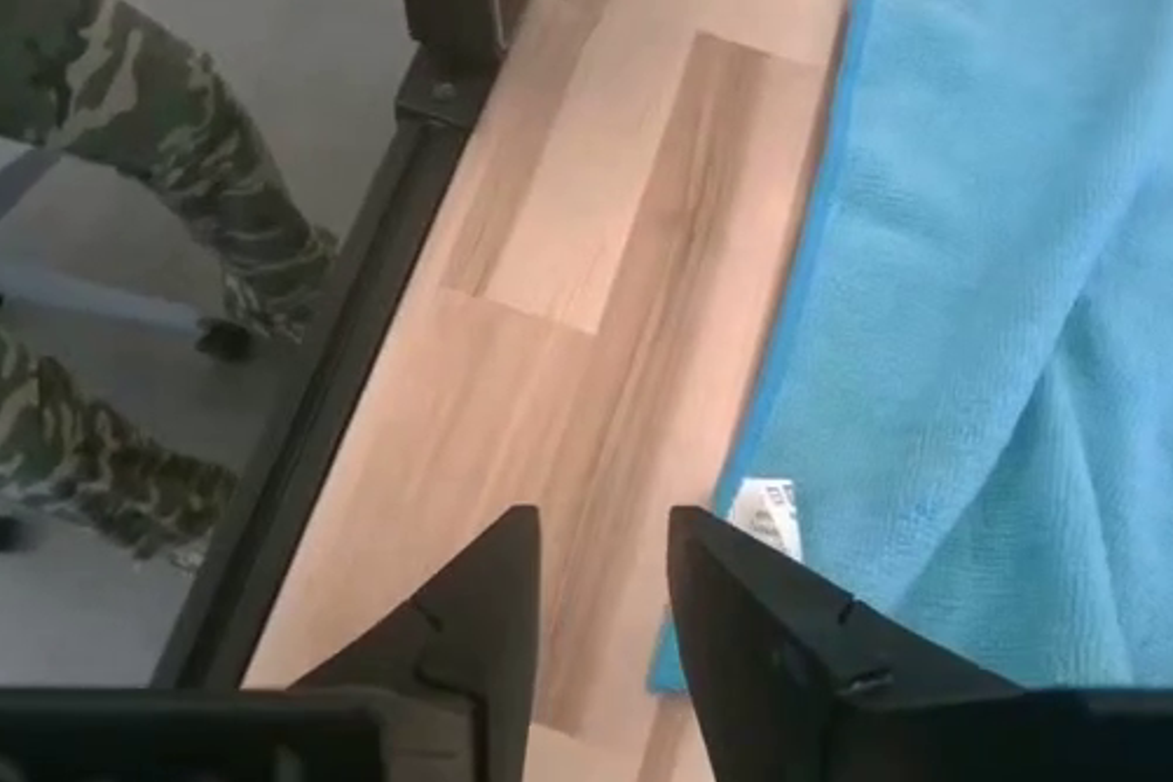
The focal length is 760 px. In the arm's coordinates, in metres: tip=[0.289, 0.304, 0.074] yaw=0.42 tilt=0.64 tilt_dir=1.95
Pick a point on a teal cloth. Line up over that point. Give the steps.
Teal cloth: at (1014, 406)
Going straight down, the gripper lands at: (564, 573)
Error right in the picture ≈ 0.117 m
Error up in the picture ≈ 0.042 m
Picture right, in the arm's axes = (cos(yaw), sin(yaw)) = (cos(0.42), sin(0.42)) = (0.913, 0.408)
Picture up, in the arm's axes = (-sin(yaw), cos(yaw)) = (-0.408, 0.913)
Move = error right · picture right + error up · picture up = 0.117 · (0.913, 0.408) + 0.042 · (-0.408, 0.913) = (0.090, 0.086) m
Target = tip + move = (0.289, 0.304) + (0.090, 0.086) = (0.379, 0.390) m
Length of the move = √(0.090² + 0.086²) = 0.124 m
Lined up already (within 0.02 m)? 0.124 ≥ 0.02, so no
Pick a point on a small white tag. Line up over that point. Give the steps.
Small white tag: at (766, 511)
Going straight down, the gripper lands at: (564, 573)
Error right in the picture ≈ 0.052 m
Error up in the picture ≈ 0.015 m
Picture right, in the arm's axes = (cos(yaw), sin(yaw)) = (cos(0.42), sin(0.42)) = (0.913, 0.408)
Picture up, in the arm's axes = (-sin(yaw), cos(yaw)) = (-0.408, 0.913)
Move = error right · picture right + error up · picture up = 0.052 · (0.913, 0.408) + 0.015 · (-0.408, 0.913) = (0.041, 0.035) m
Target = tip + move = (0.289, 0.304) + (0.041, 0.035) = (0.330, 0.339) m
Length of the move = √(0.041² + 0.035²) = 0.054 m
Lined up already (within 0.02 m)? 0.054 ≥ 0.02, so no
